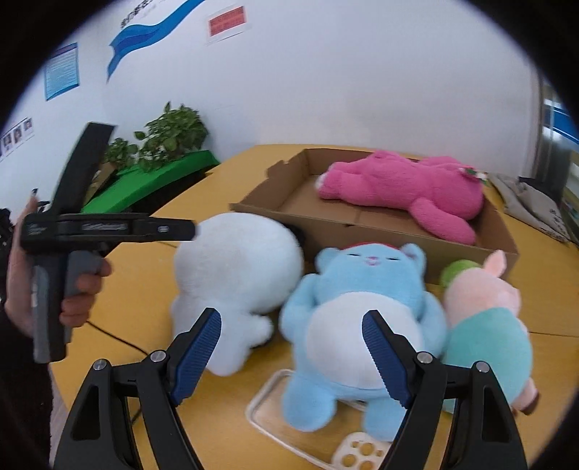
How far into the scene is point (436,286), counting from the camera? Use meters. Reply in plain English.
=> 0.275 meters.
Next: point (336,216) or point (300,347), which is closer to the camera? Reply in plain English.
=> Point (300,347) is nearer the lens.
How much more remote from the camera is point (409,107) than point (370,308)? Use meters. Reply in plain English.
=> Roughly 0.488 meters farther from the camera.
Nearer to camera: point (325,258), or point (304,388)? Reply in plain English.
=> It's point (304,388).
